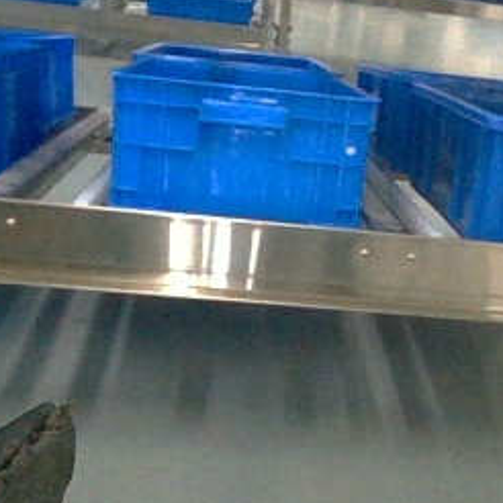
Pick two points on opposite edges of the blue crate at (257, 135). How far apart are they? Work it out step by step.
Physical span: about 29.6 cm
Endpoints: (114, 122), (367, 146)
Span in the image = sqrt((367 - 114)^2 + (146 - 122)^2) = 254 px
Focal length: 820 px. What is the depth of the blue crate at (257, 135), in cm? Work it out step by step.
Depth = focal length * physical span / span in the image = 820 * 29.6 / 254 = 95.6 cm
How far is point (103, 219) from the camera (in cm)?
90.0
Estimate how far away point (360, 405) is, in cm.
141.3
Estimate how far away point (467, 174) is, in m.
1.011
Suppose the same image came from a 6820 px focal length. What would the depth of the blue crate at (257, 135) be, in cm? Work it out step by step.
Depth = focal length * physical span / span in the image = 6820 * 29.6 / 254 = 794.8 cm
